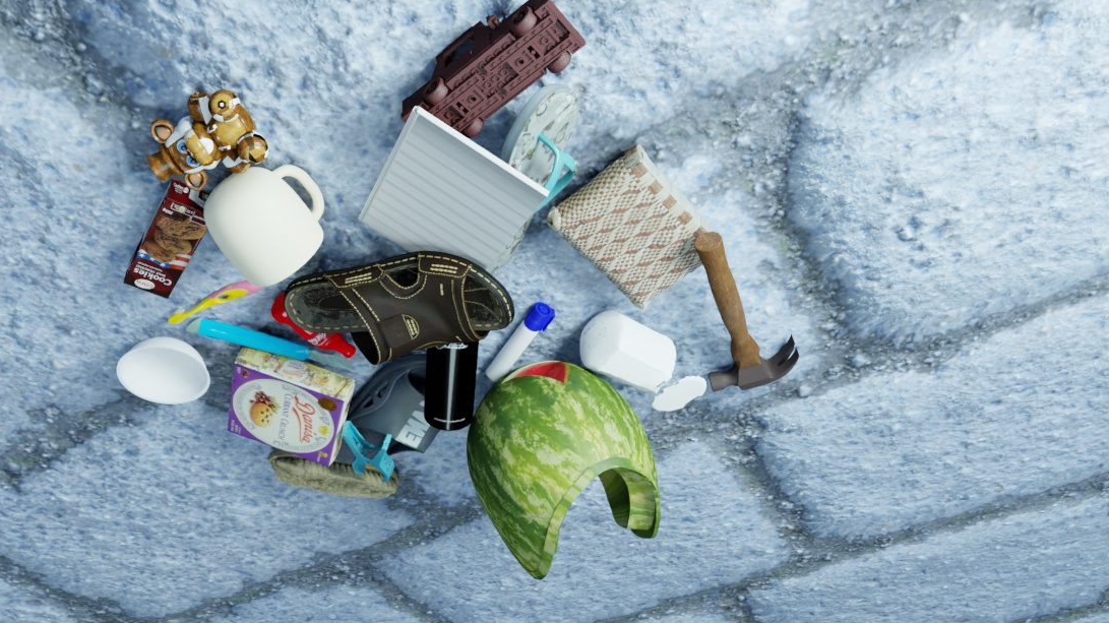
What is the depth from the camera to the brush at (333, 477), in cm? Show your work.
Edges: (270, 464), (398, 484)
Actual size parallel to the image plane ≈ 18.6 cm
Size in pixels = √((398 - 270)² + (484 - 464)²) = 130 px
Focal length ≈ 930 px
Distance from the camera = focal length · actual size / size in pixels = 930 · 18.6 / 130 = 133.1 cm
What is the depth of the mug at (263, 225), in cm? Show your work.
Edges: (263, 167), (263, 287)
Actual size parallel to the image plane ≈ 12.2 cm
Size in pixels = 287 - 167 = 120 px
Distance from the camera = focal length · actual size / size in pixels = 930 · 12.2 / 120 = 94.5 cm
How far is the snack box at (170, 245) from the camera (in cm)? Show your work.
Edges: (199, 190), (148, 291)
Actual size parallel to the image plane ≈ 12.3 cm
Size in pixels = √((199 - 148)² + (291 - 190)²) = 113 px
Distance from the camera = focal length · actual size / size in pixels = 930 · 12.3 / 113 = 101.2 cm
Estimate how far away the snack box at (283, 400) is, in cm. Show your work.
Edges: (231, 383), (344, 421)
Actual size parallel to the image plane ≈ 15.3 cm
Size in pixels = √((344 - 231)² + (421 - 383)²) = 119 px
Distance from the camera = focal length · actual size / size in pixels = 930 · 15.3 / 119 = 119.6 cm
